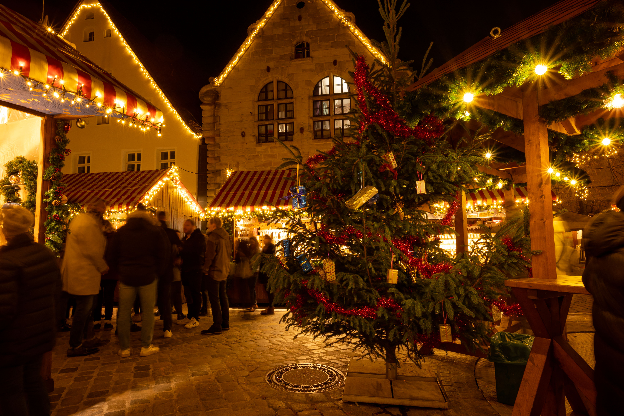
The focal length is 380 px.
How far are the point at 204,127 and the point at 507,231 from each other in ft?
40.8

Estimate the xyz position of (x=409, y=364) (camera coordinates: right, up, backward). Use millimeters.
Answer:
(1200, -1931, -4666)

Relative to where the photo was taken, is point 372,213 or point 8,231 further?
point 372,213

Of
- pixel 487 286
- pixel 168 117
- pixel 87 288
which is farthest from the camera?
pixel 168 117

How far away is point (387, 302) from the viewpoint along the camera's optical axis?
11.3 feet

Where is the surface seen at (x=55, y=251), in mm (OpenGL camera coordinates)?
(-3283, -553, -4849)

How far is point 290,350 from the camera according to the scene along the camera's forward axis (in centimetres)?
550

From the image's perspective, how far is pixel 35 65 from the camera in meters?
3.37

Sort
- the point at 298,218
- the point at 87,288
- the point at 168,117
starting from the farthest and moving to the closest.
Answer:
the point at 168,117 → the point at 87,288 → the point at 298,218

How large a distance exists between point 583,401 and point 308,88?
39.9 feet

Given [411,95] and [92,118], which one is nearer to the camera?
[411,95]

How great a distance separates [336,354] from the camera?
5.33 metres

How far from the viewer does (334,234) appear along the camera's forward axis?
3848mm

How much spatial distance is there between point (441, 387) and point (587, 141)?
14.1 ft

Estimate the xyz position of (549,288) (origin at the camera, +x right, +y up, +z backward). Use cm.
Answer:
(182, -62, -289)

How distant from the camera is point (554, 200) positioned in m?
7.77

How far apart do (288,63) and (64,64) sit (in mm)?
10706

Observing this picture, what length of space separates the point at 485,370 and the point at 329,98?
10489 mm

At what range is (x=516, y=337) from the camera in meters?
3.88

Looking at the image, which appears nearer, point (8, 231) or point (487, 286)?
point (8, 231)

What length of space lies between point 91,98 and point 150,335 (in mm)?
3163

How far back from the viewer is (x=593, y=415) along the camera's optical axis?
2723 millimetres

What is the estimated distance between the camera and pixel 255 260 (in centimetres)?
394
